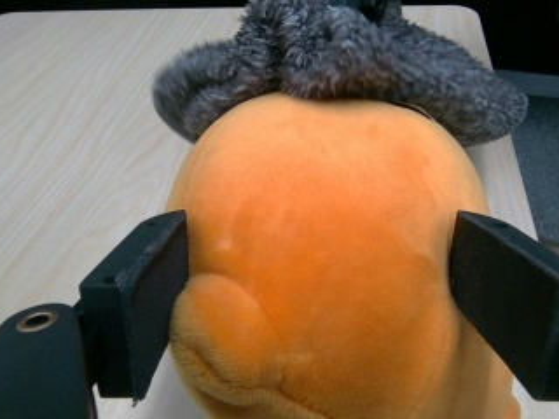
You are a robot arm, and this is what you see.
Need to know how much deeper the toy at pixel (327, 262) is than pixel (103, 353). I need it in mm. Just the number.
20
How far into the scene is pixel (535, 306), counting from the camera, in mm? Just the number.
65
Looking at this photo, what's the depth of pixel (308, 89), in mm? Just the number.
103
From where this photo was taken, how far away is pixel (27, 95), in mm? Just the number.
357
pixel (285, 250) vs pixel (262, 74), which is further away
pixel (262, 74)
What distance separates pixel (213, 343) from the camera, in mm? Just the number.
77
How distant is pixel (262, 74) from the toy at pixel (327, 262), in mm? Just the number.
73
